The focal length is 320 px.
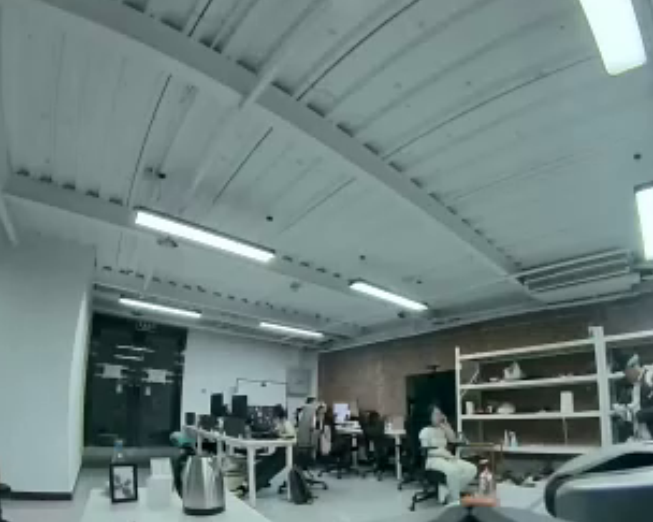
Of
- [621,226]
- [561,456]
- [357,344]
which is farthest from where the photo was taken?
[357,344]

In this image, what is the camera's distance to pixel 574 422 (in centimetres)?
272.5

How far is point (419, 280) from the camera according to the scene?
436.3 centimetres

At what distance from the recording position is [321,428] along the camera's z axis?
4332 mm

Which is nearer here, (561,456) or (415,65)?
(415,65)

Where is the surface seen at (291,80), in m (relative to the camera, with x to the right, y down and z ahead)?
(-0.262, -1.066, 2.012)

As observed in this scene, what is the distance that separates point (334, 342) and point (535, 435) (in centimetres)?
396.1

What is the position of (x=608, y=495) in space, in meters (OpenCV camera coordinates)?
(0.131, 0.114, 0.088)

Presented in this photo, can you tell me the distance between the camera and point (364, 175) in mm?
2340

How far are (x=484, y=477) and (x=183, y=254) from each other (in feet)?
13.537

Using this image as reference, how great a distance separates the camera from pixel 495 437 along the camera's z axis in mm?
3545

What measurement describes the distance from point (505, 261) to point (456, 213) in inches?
41.03

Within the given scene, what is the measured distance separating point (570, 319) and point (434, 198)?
2567mm

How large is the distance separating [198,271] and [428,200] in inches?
132.48

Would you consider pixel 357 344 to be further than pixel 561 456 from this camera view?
Yes

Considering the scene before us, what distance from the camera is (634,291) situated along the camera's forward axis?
8.872 ft

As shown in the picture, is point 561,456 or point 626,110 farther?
point 561,456

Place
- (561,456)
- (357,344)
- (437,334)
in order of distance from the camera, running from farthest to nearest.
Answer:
(357,344) > (437,334) > (561,456)

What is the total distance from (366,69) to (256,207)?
172.4 centimetres

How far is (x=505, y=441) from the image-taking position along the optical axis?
10.092ft

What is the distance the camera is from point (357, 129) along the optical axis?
226.8 centimetres

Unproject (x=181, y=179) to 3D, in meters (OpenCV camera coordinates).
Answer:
(-1.233, -0.701, 2.951)

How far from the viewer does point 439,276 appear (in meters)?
4.161
